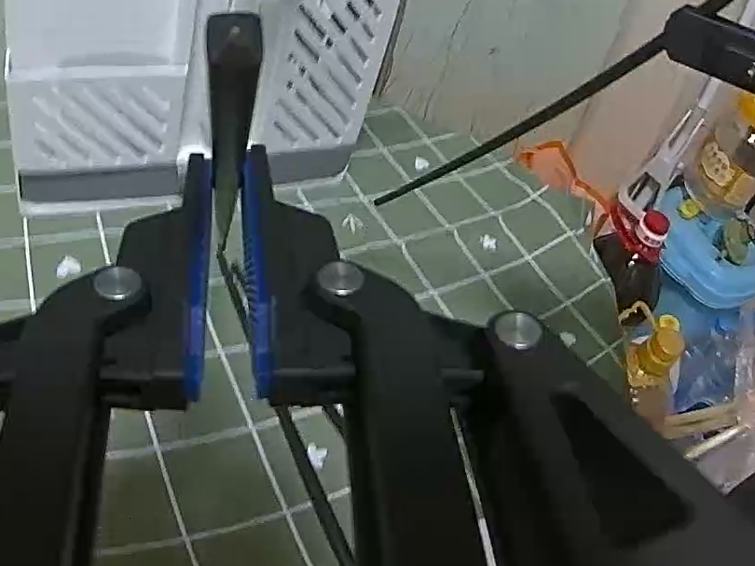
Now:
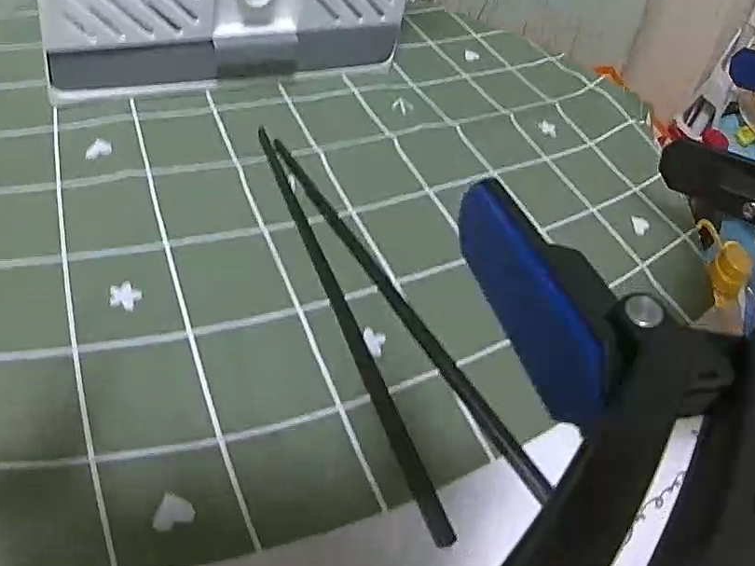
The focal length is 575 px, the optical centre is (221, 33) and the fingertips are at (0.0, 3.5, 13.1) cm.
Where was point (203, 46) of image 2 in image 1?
[167, 169]
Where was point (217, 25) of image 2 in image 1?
[181, 149]
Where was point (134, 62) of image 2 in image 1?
[101, 182]
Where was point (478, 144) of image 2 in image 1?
[421, 263]
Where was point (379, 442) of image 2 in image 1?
[319, 539]
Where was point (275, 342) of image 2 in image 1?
[231, 456]
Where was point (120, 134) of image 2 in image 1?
[88, 252]
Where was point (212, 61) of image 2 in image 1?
[174, 180]
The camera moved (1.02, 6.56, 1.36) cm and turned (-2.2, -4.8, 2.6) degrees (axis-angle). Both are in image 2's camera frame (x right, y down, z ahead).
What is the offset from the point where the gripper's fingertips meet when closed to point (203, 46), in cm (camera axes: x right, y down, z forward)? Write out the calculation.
In image 1: (167, 169)
Lens distortion: small
Corrected for the turn = (167, 169) rotated by (2.2, 4.8, -2.6) degrees = (221, 147)
Shift in y = 147 − 46 = 101 px
Pixels from centre = 147 − 33 = 114 px
Depth = (focal length × move down − pixels from centre × move ahead) / shift = (575 × 6.56 − 114 × 1.36) / 101 = (3772 − 155.04) / 101 = 3616.96 / 101 = 35.8 cm
Right of the camera = (x − centre x) × depth / focal length = (203 − 221) × 35.8 / 575 = -1.1 cm
Down from the camera = (y − centre y) × depth / focal length = (46 − 33) × 35.8 / 575 = 0.8 cm
Offset = (right, down, depth) − fingertips = (-1.1, 0.8, 35.8) − (0.0, 3.5, 13.1) = (-1.1, -2.7, 22.7) cm
Between the fingers? no
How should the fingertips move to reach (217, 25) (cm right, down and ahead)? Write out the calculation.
In image 1: (181, 149)
Lens distortion: small
Corrected for the turn = (181, 149) rotated by (2.2, 4.8, -2.6) degrees = (234, 127)
Shift in y = 127 − 25 = 102 px
Pixels from centre = 127 − 33 = 94 px
Depth = (focal length × move down − pixels from centre × move ahead) / shift = (575 × 6.56 − 94 × 1.36) / 102 = (3772 − 127.84) / 102 = 3644.16 / 102 = 35.7 cm
Right of the camera = (x − centre x) × depth / focal length = (217 − 221) × 35.7 / 575 = -0.2 cm
Down from the camera = (y − centre y) × depth / focal length = (25 − 33) × 35.7 / 575 = -0.5 cm
Offset = (right, down, depth) − fingertips = (-0.2, -0.5, 35.7) − (0.0, 3.5, 13.1) = (-0.2, -4.0, 22.6) cm
Between the fingers? no
